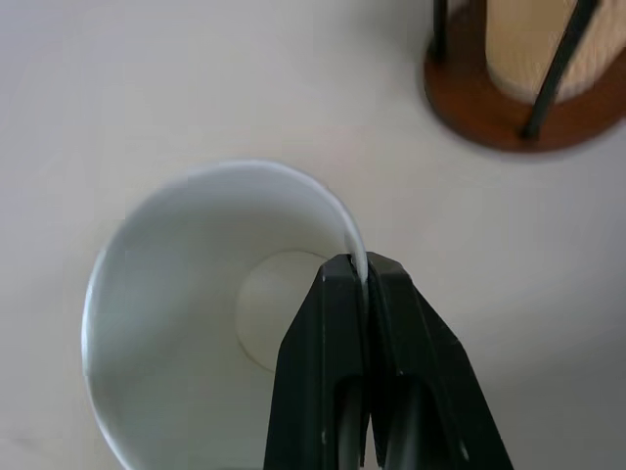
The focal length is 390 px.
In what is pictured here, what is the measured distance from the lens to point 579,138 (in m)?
0.183

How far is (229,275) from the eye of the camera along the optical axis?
13.9 centimetres

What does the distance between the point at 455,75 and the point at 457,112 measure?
2.2 cm

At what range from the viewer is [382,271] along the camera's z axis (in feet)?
0.254

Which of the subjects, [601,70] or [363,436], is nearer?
[363,436]

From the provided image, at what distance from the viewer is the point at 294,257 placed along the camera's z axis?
0.474ft

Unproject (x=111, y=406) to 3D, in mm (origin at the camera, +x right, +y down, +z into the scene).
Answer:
(-47, 39, 89)

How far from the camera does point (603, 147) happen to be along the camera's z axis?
0.610ft

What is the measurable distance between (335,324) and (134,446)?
5.7 centimetres

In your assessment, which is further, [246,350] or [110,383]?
[246,350]

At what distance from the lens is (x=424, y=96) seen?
214 millimetres

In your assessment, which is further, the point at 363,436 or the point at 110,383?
the point at 110,383

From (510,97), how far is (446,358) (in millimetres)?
181

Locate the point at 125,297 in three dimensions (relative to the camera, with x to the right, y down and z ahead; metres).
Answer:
(-0.049, 0.016, 0.101)

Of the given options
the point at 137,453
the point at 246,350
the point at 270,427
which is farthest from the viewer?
the point at 246,350

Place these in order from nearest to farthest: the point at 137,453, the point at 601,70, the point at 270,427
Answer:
the point at 270,427
the point at 137,453
the point at 601,70

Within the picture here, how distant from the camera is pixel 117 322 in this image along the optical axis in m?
0.099

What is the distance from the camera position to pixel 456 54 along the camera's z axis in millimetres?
209

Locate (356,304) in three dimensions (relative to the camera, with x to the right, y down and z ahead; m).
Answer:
(0.008, 0.012, 0.071)

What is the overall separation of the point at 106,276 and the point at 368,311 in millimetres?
66

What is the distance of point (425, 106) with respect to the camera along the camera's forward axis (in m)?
0.212
